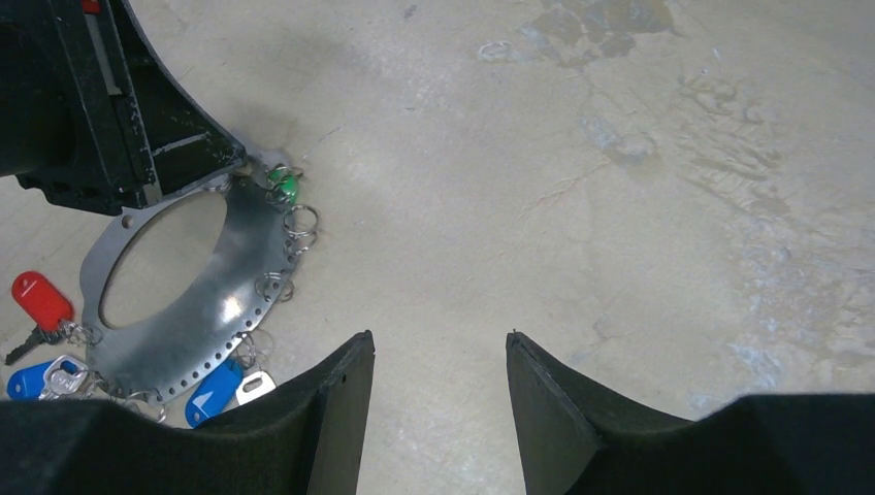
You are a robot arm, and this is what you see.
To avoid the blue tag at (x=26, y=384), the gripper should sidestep right.
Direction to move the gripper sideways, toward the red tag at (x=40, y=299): left.
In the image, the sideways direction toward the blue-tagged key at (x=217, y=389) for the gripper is left.
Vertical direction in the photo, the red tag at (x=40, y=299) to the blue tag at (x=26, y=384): down.
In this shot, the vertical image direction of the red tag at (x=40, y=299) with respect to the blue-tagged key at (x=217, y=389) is up.
